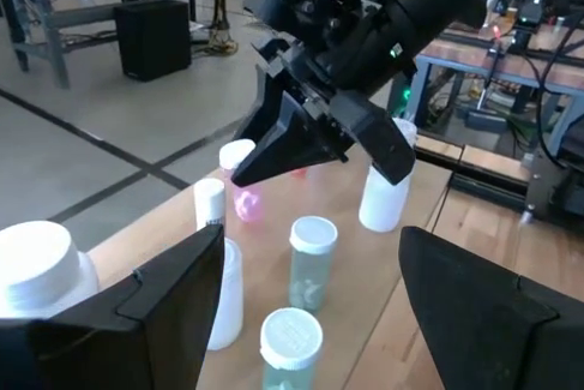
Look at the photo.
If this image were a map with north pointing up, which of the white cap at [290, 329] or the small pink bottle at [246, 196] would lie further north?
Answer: The small pink bottle
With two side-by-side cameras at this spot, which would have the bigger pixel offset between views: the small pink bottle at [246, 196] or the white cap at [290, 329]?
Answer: The white cap
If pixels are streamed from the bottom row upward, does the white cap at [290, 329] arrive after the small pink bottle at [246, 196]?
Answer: No
